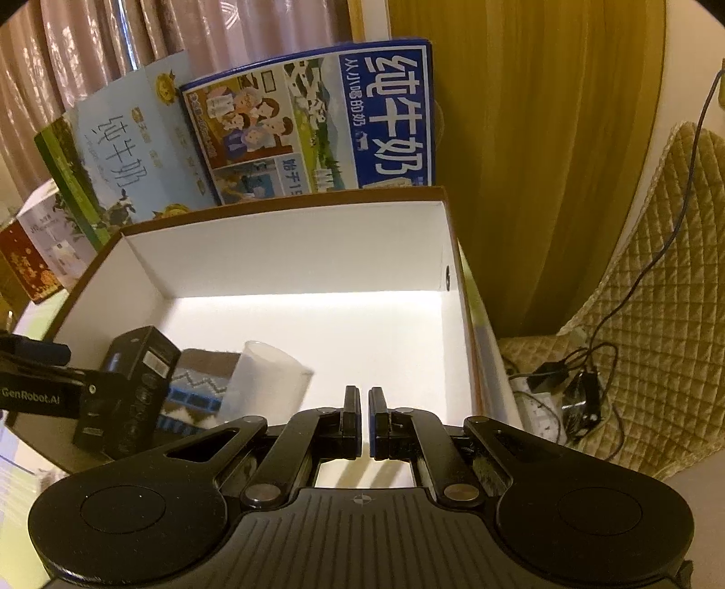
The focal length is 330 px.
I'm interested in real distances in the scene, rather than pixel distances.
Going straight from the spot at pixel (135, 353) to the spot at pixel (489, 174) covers 0.531 meters.
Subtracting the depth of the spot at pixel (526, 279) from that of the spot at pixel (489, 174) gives -0.186 meters.
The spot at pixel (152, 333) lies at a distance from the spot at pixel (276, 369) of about 0.126 meters.
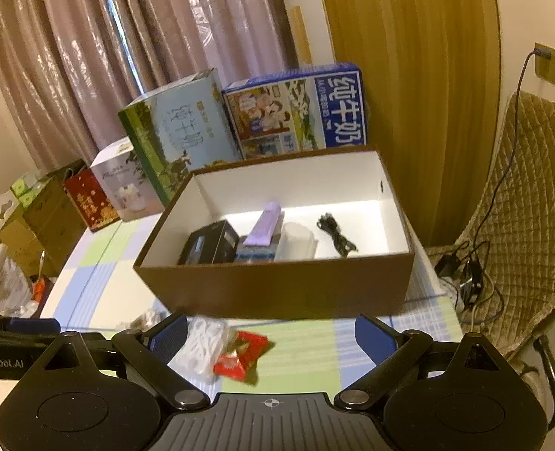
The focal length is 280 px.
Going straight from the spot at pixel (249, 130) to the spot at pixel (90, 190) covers 0.429 meters.
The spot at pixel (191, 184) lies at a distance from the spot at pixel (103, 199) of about 0.307 meters.
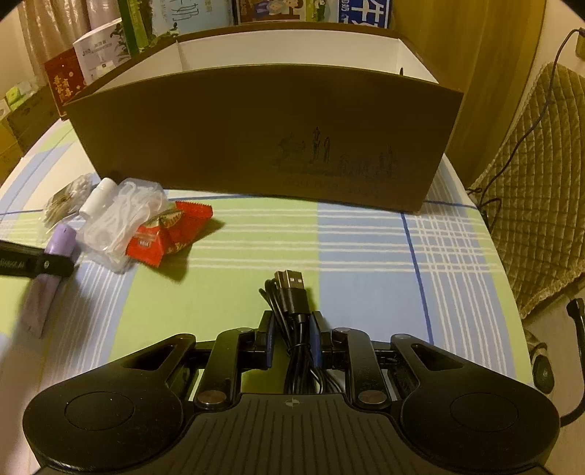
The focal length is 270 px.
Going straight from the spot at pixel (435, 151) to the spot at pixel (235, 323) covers 0.185 meters.
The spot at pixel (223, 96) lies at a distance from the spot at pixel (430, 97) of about 0.136 meters.
